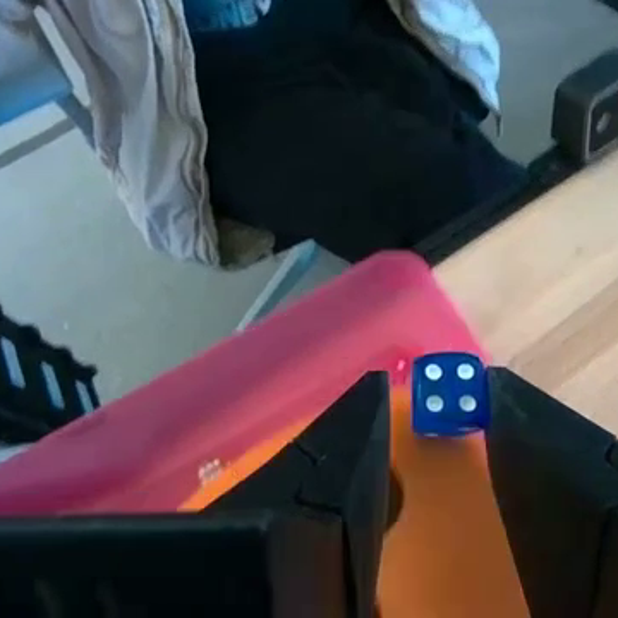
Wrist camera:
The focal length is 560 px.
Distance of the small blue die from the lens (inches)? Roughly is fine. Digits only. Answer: 4
